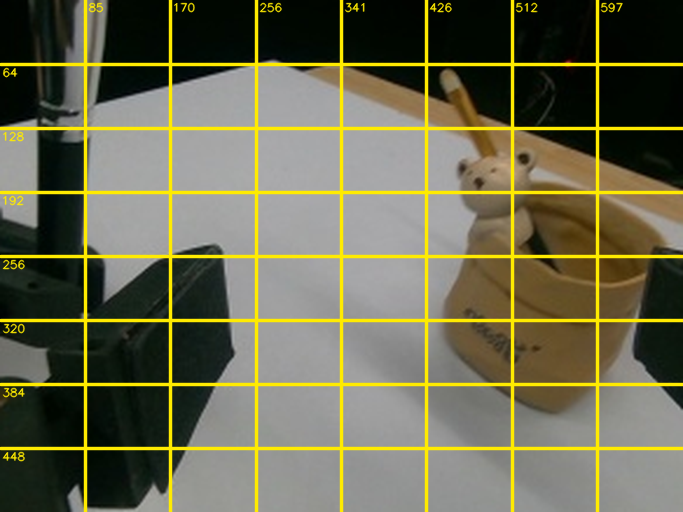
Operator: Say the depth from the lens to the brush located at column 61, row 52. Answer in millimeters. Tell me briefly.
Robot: Somewhere near 123mm.
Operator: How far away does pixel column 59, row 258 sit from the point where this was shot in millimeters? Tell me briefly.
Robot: It's 161mm away.
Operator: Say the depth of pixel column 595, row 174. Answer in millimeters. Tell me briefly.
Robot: About 436mm.
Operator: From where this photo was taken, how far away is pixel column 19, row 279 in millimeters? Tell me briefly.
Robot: Close to 158mm.
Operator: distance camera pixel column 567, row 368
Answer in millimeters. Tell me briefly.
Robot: 199mm from the camera.
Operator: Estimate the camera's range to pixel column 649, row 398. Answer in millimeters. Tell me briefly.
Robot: The depth is 223mm.
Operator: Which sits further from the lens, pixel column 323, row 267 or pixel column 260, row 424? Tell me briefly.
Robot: It would be pixel column 323, row 267.
